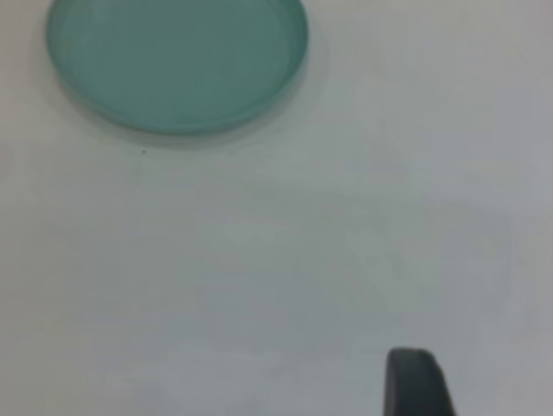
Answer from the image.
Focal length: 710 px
Q1. Checking: how far is the green plate seen at <175, 36> from my camera right now?
A1. 58.0 cm

